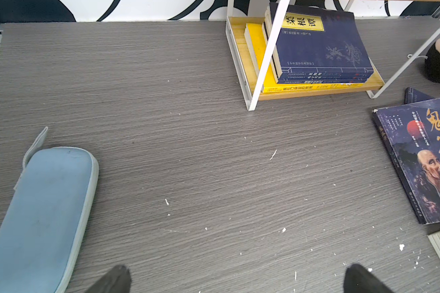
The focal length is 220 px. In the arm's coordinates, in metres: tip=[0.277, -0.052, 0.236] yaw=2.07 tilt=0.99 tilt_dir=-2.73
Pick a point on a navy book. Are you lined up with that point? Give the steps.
Navy book: pixel (319, 42)
Spot straight below the gripper: (210, 285)
Offset right in the image ≈ 0.177 m
Offset up in the image ≈ 0.359 m
Image right, in the arm's axes = (cos(yaw), sin(yaw)) = (cos(2.07), sin(2.07)) = (-0.479, 0.878)
Image up, in the arm's axes = (-sin(yaw), cos(yaw)) = (-0.878, -0.479)
Move = offset right × image right + offset up × image up = 0.177 × (-0.479, 0.878) + 0.359 × (-0.878, -0.479) = (-0.400, -0.017) m
New position = tip + move = (0.277, -0.052) + (-0.400, -0.017) = (-0.123, -0.069) m
Length of the move = √((-0.400)² + (-0.017)²) = 0.400 m
Lined up (within 0.02 m)? 0.400 ≥ 0.02, so no
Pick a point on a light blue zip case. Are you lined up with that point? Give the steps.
Light blue zip case: pixel (39, 227)
Spot straight below the gripper: (210, 285)
Offset right in the image ≈ -0.195 m
Offset up in the image ≈ 0.053 m
Image right, in the arm's axes = (cos(yaw), sin(yaw)) = (cos(2.07), sin(2.07)) = (-0.479, 0.878)
Image up, in the arm's axes = (-sin(yaw), cos(yaw)) = (-0.878, -0.479)
Move = offset right × image right + offset up × image up = -0.195 × (-0.479, 0.878) + 0.053 × (-0.878, -0.479) = (0.047, -0.197) m
New position = tip + move = (0.277, -0.052) + (0.047, -0.197) = (0.324, -0.249) m
Length of the move = √(0.047² + (-0.197)²) = 0.203 m
Lined up (within 0.02 m)? 0.203 ≥ 0.02, so no
